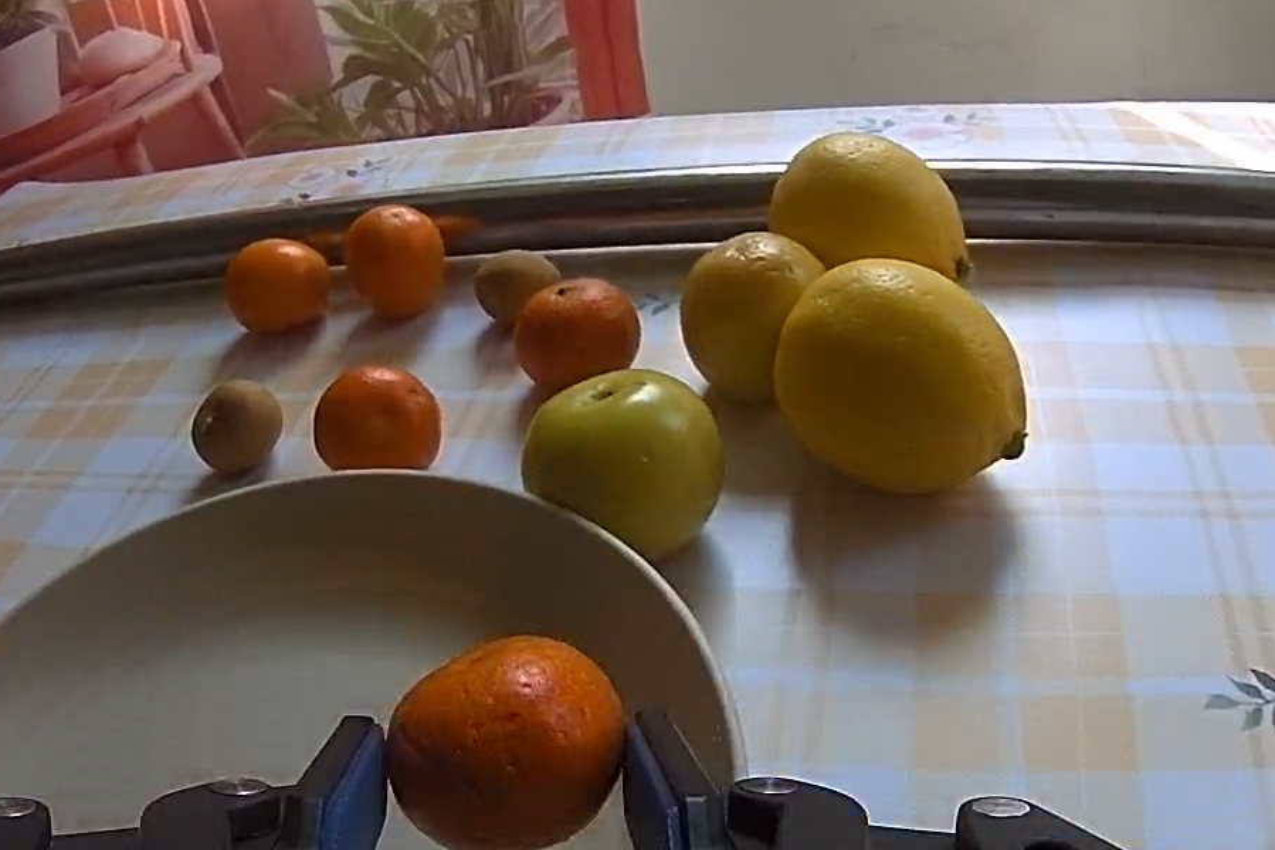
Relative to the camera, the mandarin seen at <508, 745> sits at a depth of 12.7 centimetres.
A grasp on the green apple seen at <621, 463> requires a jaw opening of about 4.8 centimetres.
